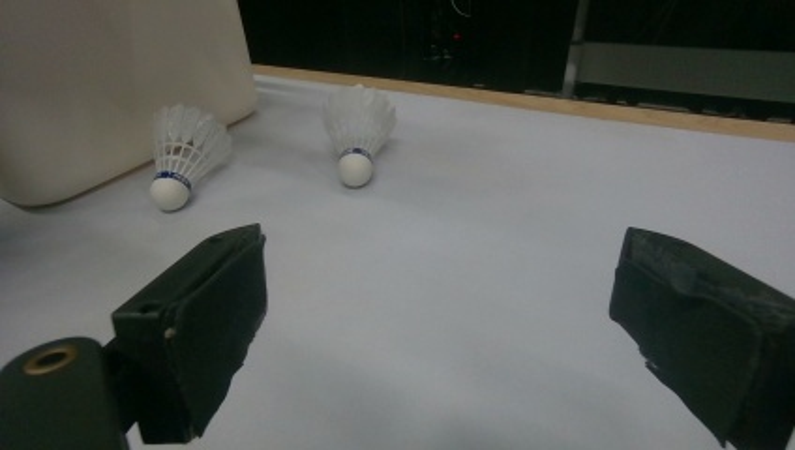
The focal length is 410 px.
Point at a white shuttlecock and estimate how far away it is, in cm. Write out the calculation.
Location: (357, 109)
Edges: (333, 142), (395, 124)
Apparent span = sqrt((395 - 333)**2 + (142 - 124)**2) = 65 px
True span ~ 5.6 cm
Distance = focal length * true span / apparent span = 410 * 5.6 / 65 = 35.3 cm
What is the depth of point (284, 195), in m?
0.312
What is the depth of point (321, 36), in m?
1.982
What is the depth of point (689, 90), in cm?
149.4
